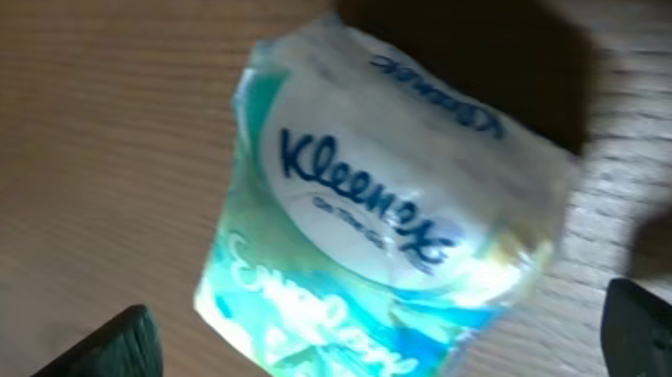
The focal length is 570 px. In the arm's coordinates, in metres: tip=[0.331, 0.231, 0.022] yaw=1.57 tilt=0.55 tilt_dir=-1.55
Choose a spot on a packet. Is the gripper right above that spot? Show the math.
Packet: at (390, 227)
Where the gripper would land: (371, 331)
Offset right in the image ≈ 0.004 m
Offset up in the image ≈ 0.025 m
Image right, in the arm's axes = (cos(yaw), sin(yaw)) = (cos(1.57), sin(1.57)) = (0.001, 1.000)
Image up, in the arm's axes = (-sin(yaw), cos(yaw)) = (-1.000, 0.001)
Move = offset right × image right + offset up × image up = 0.004 × (0.001, 1.000) + 0.025 × (-1.000, 0.001) = (-0.025, 0.004) m
New position = tip + move = (0.331, 0.231) + (-0.025, 0.004) = (0.306, 0.235) m
Length of the move = √((-0.025)² + 0.004²) = 0.025 m
Lined up (within 0.02 m)? 0.025 ≥ 0.02, so no
